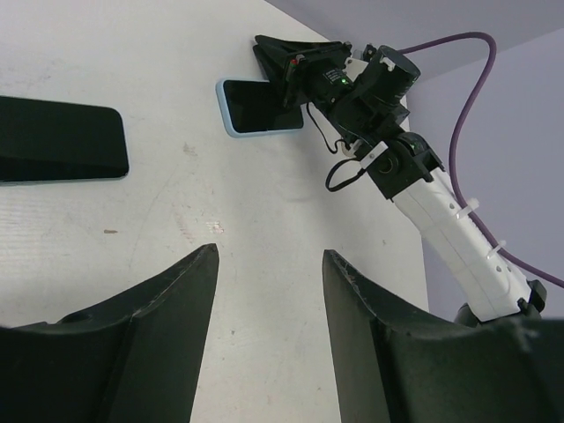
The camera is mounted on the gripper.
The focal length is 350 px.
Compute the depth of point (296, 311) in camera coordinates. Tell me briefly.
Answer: That's 49.8 centimeters.
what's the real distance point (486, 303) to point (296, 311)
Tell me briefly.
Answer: Looks like 24.1 centimeters.
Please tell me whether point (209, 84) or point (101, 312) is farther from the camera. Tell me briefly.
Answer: Looks like point (209, 84).
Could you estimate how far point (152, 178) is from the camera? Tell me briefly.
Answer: It's 36.8 centimeters away.
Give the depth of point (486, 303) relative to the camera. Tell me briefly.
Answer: Depth: 38.9 centimeters.
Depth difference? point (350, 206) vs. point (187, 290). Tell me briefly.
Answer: Estimated 52.1 centimeters.
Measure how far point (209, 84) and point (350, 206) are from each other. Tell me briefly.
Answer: ~32.6 centimeters
